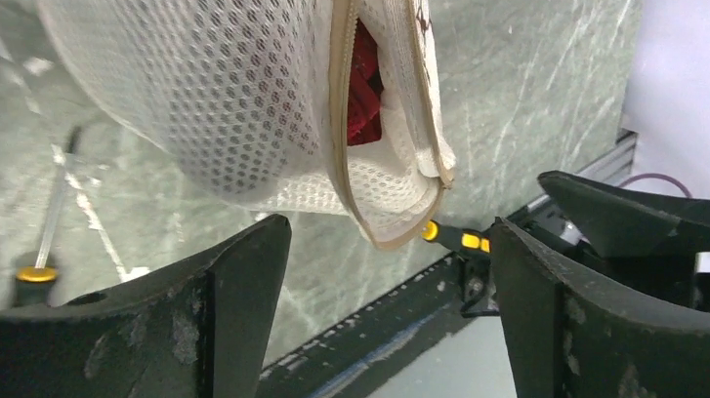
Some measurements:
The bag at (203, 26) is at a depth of 117mm.
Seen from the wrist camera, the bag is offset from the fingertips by 50mm to the left.
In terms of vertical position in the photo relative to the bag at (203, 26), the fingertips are further down.
